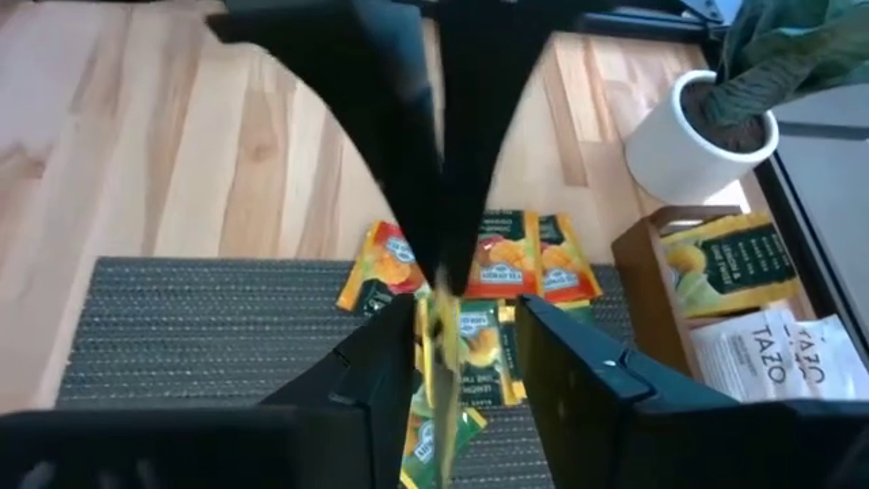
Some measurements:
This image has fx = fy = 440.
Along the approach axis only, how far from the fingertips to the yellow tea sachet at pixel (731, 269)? 19.7 cm.
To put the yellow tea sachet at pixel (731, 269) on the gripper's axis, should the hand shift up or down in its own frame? Down.
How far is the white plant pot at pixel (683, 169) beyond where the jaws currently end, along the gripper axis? 26.9 cm.
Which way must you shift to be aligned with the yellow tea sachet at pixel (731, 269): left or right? Right.
